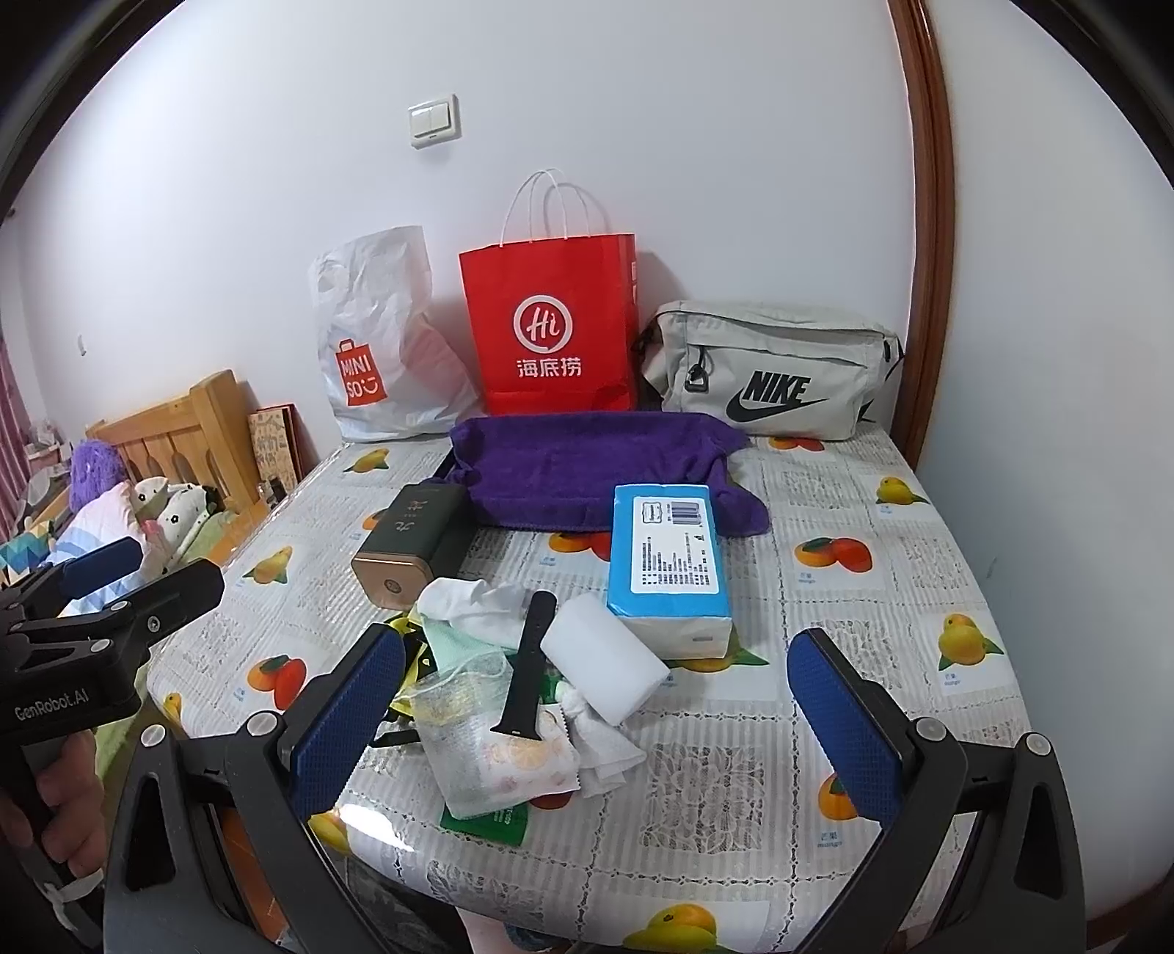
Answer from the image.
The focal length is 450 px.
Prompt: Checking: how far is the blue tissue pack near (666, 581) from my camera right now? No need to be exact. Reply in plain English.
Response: It's 32 cm away.

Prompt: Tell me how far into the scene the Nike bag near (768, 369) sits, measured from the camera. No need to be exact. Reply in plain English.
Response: Somewhere near 56 cm.

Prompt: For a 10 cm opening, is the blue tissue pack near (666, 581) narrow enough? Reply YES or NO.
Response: YES

